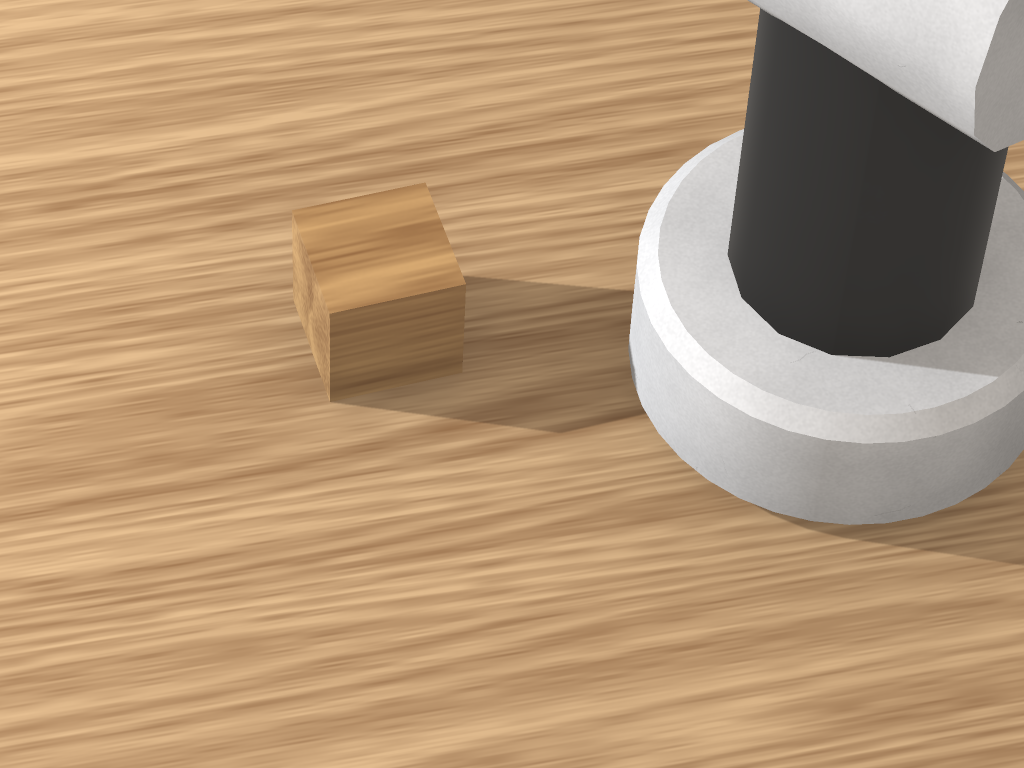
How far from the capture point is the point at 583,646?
2.274 ft

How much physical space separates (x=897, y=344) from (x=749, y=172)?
46 millimetres

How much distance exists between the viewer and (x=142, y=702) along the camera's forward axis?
68.1 centimetres

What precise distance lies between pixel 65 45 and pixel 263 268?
80 millimetres

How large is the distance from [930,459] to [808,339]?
0.112ft

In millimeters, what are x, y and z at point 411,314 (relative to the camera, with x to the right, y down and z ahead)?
(-21, -14, 715)

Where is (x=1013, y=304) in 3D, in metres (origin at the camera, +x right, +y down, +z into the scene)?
(0.101, -0.016, 0.707)

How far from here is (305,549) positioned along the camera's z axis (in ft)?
2.314

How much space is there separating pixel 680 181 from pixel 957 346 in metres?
0.069

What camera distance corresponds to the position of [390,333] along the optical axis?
718 millimetres

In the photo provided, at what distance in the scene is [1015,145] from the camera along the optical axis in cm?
78.2

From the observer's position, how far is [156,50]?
31.10 inches

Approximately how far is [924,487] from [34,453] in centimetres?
18.2

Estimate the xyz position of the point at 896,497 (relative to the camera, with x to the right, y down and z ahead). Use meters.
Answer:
(0.077, 0.023, 0.704)

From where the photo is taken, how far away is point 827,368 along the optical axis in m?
0.695

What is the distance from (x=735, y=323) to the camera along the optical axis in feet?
2.300

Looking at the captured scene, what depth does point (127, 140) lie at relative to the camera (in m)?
0.773

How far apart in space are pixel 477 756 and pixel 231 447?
9.0 cm
